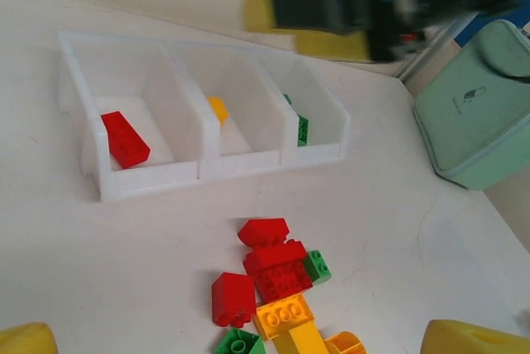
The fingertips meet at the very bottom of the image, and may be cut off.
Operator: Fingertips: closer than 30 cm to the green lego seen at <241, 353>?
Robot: Yes.
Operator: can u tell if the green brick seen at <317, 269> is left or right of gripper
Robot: It's right for the green brick seen at <317, 269>.
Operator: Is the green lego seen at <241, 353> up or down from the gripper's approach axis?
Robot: You'd move down.
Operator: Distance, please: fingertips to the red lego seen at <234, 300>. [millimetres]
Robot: I estimate 241 mm.
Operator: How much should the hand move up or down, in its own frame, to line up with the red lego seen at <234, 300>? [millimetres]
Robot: Move the gripper 148 mm down.
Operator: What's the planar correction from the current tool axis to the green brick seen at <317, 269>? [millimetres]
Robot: It's 89 mm right and 163 mm down.
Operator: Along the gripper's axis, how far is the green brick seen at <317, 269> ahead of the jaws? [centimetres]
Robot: 25.8 cm from the fingertips.
